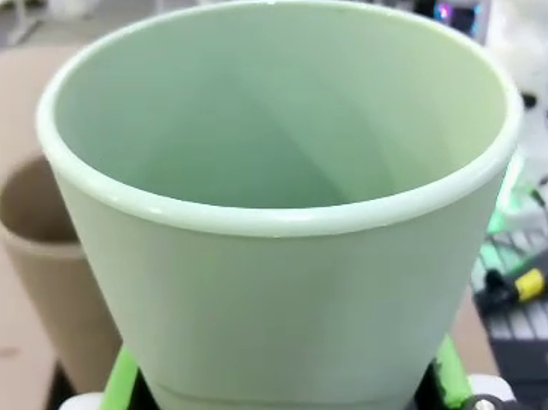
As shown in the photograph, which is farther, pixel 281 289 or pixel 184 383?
pixel 184 383

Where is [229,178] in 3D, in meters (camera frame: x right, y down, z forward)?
(-0.011, -0.006, 0.127)

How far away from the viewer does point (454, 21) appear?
112.34 inches

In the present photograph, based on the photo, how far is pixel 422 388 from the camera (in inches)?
4.62

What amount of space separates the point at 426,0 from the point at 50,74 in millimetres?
1700

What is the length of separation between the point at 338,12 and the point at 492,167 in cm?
5.7

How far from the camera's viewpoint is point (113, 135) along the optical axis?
0.10 m

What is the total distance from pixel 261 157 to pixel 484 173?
0.228ft

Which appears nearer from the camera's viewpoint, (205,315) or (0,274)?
(205,315)

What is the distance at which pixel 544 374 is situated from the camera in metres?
0.50

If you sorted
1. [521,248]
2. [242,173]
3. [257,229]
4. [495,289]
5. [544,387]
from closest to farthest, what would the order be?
[257,229] < [242,173] < [544,387] < [495,289] < [521,248]

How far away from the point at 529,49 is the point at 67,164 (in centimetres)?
68.3

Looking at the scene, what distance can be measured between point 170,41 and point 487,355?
0.35 meters

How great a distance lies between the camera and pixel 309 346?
0.233 feet

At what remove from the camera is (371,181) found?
0.403ft

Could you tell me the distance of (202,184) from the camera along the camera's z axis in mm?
124

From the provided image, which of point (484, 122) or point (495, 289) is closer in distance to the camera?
point (484, 122)

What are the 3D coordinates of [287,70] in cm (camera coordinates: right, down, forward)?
(0.3, -3.0, 11.5)

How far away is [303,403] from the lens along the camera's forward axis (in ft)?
0.27

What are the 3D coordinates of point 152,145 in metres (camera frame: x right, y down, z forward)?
(-0.026, -0.013, 0.110)

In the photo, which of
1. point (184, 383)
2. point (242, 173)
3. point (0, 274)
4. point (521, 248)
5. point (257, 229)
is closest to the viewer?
point (257, 229)

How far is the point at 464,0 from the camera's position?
2.74 m

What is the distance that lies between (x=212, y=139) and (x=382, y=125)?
0.126 feet
